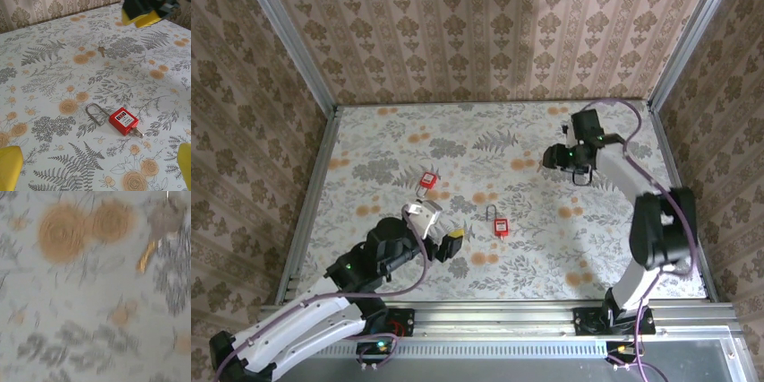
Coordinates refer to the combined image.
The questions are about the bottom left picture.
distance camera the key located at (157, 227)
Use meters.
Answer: ~0.195 m
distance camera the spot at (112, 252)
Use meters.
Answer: ~0.211 m
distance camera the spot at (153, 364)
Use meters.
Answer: ~0.199 m
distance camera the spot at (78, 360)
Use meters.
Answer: ~0.226 m
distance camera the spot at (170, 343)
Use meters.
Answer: ~0.193 m
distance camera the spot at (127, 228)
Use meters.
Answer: ~0.206 m
